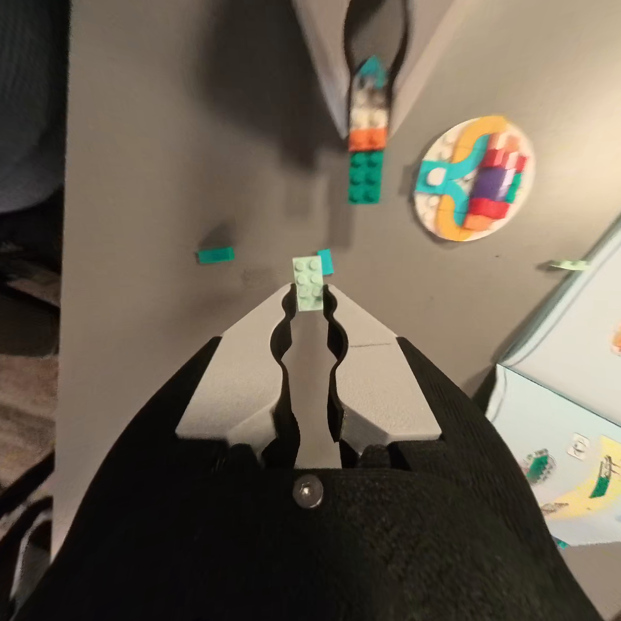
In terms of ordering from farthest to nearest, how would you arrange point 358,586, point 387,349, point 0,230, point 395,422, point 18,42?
point 0,230
point 18,42
point 387,349
point 395,422
point 358,586

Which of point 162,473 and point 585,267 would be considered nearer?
point 162,473

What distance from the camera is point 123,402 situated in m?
0.213

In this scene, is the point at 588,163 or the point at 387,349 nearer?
the point at 387,349

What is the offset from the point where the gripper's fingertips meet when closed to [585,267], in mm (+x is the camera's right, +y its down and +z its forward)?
(167, -13, 5)

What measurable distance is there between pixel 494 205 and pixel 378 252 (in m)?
0.068

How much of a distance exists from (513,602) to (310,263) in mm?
132

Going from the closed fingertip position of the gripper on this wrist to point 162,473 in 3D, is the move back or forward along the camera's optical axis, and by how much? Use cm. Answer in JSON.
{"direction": "back", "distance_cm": 9.7}

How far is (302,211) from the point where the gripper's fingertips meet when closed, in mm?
49

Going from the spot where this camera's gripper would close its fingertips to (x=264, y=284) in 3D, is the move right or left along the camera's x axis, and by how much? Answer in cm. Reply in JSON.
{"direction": "left", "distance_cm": 3.1}

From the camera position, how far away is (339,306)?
11.2 centimetres

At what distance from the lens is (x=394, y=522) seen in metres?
0.046

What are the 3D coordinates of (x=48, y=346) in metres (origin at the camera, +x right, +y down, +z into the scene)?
(-0.300, 0.042, 0.298)

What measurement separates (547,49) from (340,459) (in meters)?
0.292

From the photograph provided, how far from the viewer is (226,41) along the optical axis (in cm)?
13.7

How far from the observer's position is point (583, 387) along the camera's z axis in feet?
0.605

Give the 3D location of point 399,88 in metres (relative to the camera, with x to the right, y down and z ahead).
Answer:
(0.038, -0.094, 0.110)

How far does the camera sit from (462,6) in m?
0.092

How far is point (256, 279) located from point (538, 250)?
0.181m

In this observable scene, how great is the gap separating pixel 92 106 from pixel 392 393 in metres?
0.217

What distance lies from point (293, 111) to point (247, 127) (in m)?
0.027

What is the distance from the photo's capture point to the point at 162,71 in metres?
0.142

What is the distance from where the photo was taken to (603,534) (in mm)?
210

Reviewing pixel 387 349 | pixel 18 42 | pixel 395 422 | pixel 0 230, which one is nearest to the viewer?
pixel 395 422

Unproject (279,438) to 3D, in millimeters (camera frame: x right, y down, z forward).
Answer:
(-25, 103, 210)

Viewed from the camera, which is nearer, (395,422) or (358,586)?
(358,586)

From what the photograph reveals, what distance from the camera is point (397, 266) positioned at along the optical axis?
17.0 centimetres
